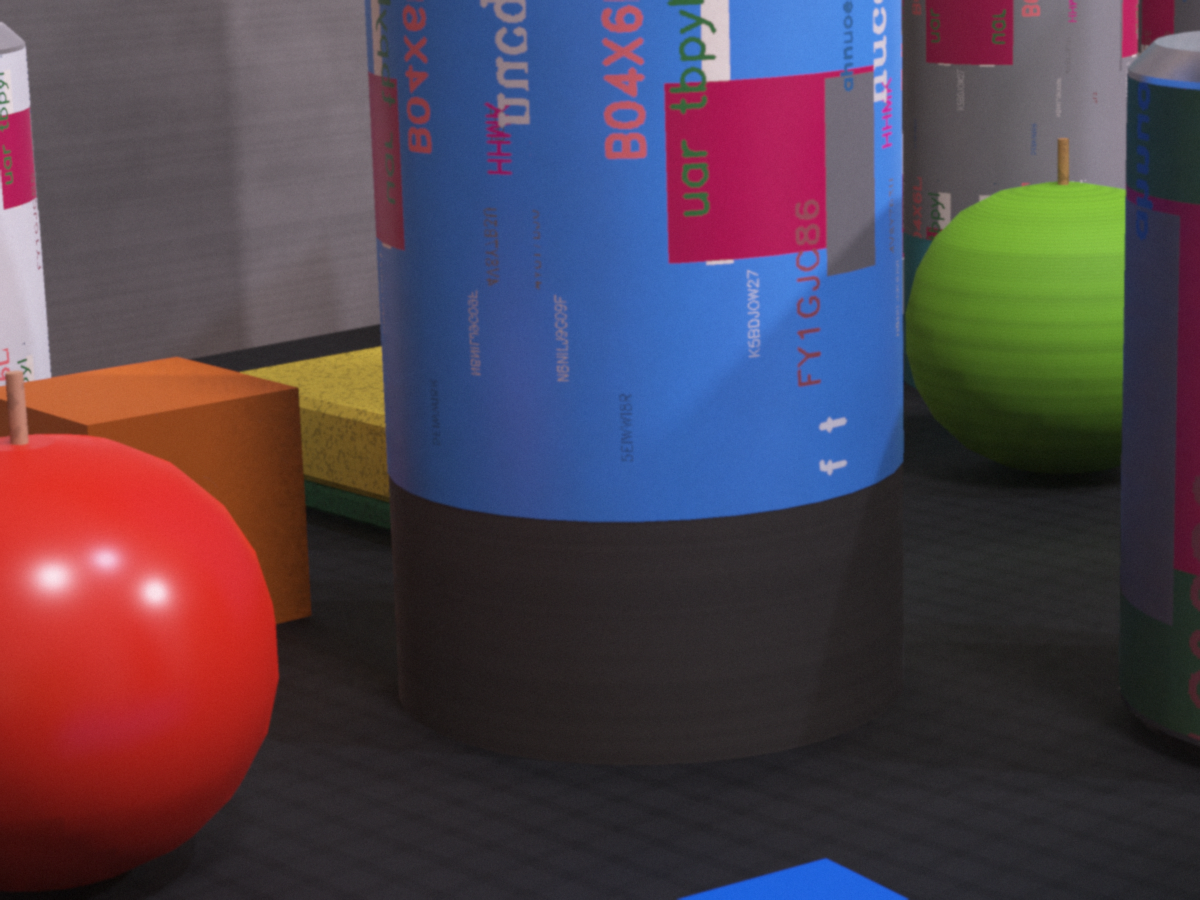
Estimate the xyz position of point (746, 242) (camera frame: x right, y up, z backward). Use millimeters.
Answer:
(22, 32, -413)

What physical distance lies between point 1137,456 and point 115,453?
0.159 metres

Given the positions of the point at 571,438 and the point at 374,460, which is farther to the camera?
the point at 374,460

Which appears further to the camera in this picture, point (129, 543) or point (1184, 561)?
point (1184, 561)

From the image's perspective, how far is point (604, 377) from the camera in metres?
0.415

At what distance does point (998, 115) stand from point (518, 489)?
287 mm

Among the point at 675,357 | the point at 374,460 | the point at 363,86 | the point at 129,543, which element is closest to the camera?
the point at 129,543

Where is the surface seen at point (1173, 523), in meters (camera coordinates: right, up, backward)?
(0.088, -0.011, -0.415)

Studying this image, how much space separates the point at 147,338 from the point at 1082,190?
1.300ft

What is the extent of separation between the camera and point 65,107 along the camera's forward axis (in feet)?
2.826

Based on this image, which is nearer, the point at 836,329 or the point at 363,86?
the point at 836,329

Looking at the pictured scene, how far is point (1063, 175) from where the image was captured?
23.61 inches

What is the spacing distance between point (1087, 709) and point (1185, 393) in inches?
2.59

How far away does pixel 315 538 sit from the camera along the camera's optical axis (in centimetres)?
57.3

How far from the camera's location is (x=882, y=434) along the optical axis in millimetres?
440

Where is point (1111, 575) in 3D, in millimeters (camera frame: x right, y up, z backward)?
(100, -25, -527)

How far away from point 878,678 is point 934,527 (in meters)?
0.124

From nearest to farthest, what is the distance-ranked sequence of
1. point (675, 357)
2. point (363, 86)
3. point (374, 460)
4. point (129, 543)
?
point (129, 543), point (675, 357), point (374, 460), point (363, 86)

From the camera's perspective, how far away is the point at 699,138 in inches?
16.02

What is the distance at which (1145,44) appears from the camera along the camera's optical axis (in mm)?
879

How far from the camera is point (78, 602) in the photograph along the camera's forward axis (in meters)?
0.356

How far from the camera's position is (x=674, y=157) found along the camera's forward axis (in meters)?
0.407

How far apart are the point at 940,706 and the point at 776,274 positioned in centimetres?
8.5
